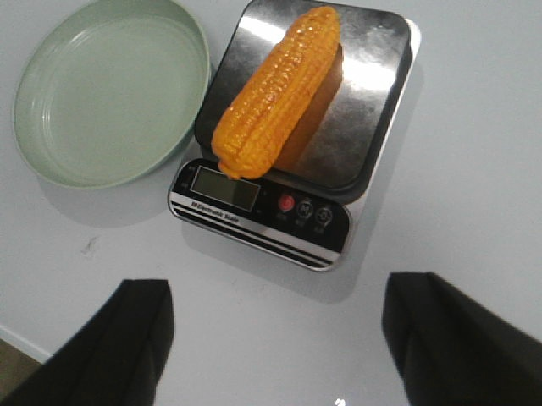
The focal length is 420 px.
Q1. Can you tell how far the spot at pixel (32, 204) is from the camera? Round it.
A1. The depth is 39 cm.

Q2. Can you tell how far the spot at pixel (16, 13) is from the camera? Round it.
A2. The depth is 48 cm.

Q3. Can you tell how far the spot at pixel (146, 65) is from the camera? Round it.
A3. The depth is 40 cm.

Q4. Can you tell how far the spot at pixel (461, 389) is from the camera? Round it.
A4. The depth is 7 cm.

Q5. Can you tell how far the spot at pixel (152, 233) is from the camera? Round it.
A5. The depth is 35 cm.

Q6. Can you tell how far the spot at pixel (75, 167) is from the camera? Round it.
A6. The depth is 38 cm.

